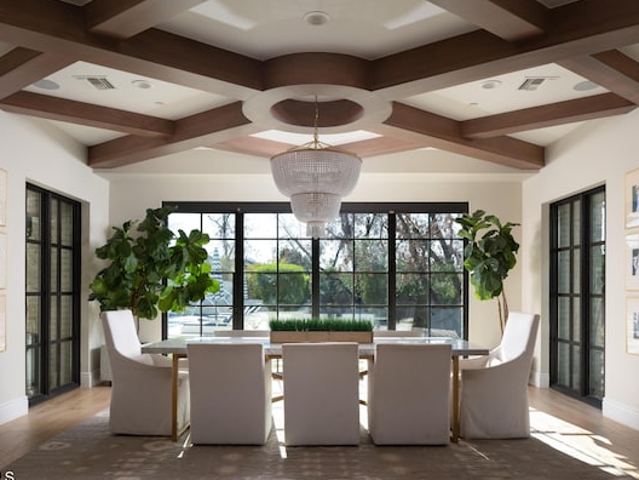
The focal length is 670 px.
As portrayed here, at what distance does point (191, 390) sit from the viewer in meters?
4.74

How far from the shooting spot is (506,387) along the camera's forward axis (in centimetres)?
506

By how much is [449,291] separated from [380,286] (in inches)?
34.9

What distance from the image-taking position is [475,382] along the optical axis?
5.05 m

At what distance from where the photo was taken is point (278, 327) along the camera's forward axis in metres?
5.60

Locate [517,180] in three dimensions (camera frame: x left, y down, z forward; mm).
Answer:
(-2457, -744, 8368)

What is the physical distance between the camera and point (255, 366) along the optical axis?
4737 mm

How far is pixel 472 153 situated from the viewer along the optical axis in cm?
688

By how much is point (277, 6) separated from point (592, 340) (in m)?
4.70

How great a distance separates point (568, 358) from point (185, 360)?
4105 mm

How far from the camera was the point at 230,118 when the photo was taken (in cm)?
593

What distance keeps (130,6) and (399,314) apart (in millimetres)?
5839

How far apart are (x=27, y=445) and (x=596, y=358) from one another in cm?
515

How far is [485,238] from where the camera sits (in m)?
7.75

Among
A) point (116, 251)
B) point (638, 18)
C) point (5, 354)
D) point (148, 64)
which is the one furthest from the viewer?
point (116, 251)

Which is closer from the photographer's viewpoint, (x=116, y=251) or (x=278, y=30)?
(x=278, y=30)

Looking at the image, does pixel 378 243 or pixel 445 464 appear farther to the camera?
pixel 378 243

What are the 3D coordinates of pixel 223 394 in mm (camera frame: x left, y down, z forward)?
(680, 1090, 4742)

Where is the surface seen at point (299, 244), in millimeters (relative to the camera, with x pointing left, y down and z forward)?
(255, 54, 8585)

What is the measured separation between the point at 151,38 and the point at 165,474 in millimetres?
2691

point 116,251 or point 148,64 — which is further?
point 116,251

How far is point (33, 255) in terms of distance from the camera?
660 centimetres

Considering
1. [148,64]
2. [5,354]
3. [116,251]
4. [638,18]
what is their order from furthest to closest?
1. [116,251]
2. [5,354]
3. [148,64]
4. [638,18]
